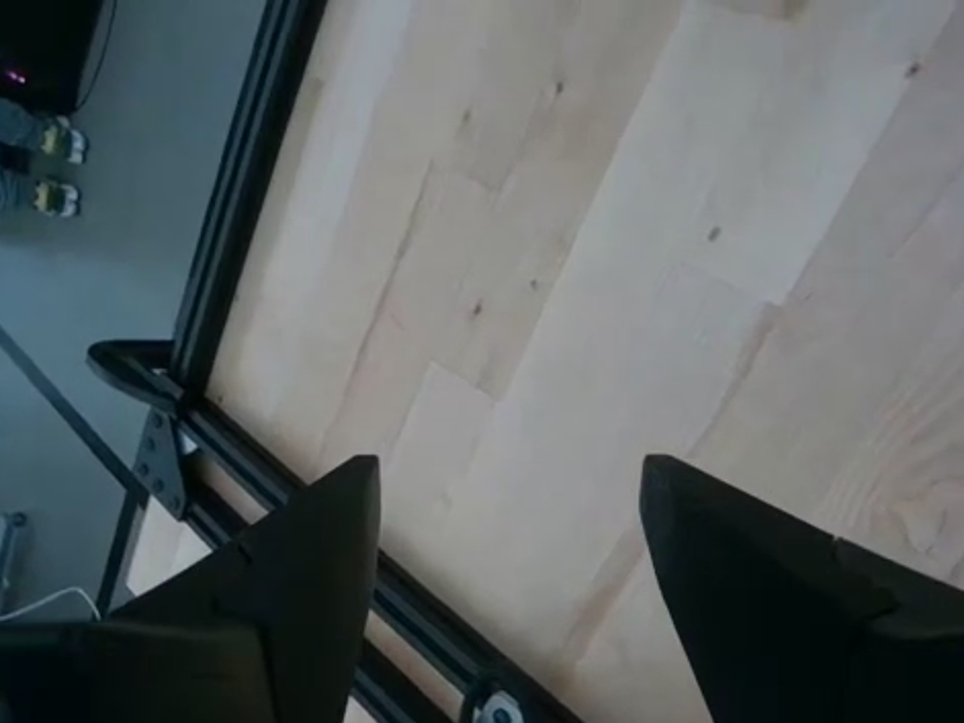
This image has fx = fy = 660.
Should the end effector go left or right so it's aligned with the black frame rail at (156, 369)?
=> left
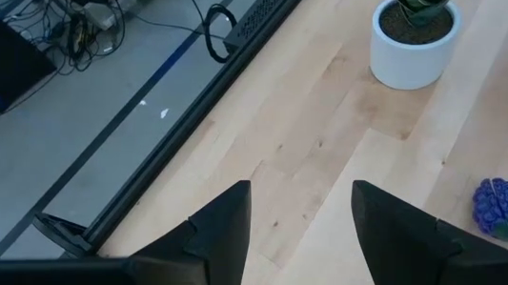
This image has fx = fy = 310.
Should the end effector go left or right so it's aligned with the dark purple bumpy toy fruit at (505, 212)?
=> right
